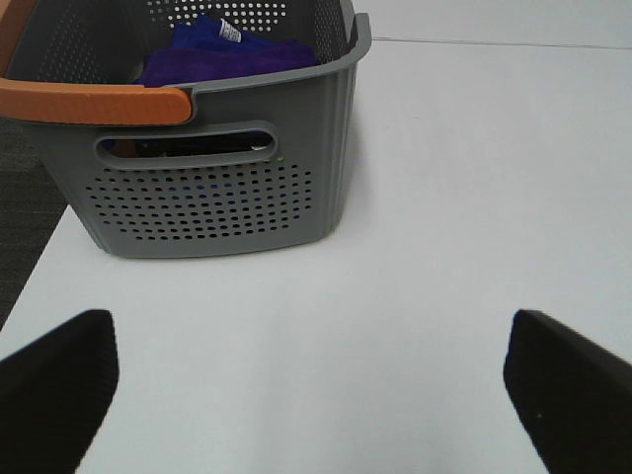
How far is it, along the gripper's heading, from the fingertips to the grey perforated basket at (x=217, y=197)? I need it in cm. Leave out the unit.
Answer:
25.5
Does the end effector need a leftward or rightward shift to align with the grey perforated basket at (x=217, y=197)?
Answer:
left
